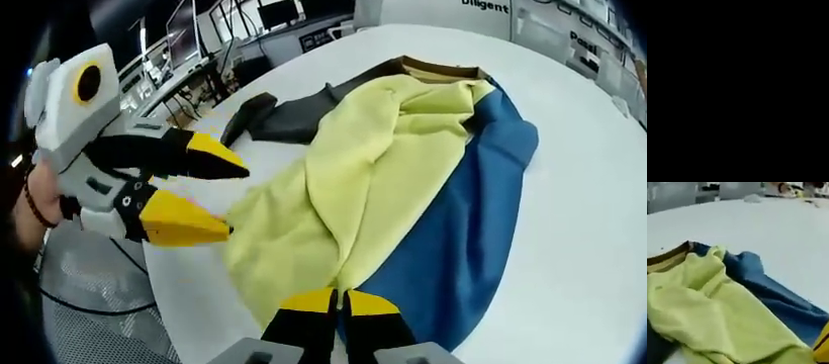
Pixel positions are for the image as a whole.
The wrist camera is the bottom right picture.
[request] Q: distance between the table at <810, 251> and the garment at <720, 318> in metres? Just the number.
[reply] 0.329
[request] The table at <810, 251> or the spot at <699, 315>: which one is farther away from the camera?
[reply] table at <810, 251>
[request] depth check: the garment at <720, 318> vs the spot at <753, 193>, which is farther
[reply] spot at <753, 193>
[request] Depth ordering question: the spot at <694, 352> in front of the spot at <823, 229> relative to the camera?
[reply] yes
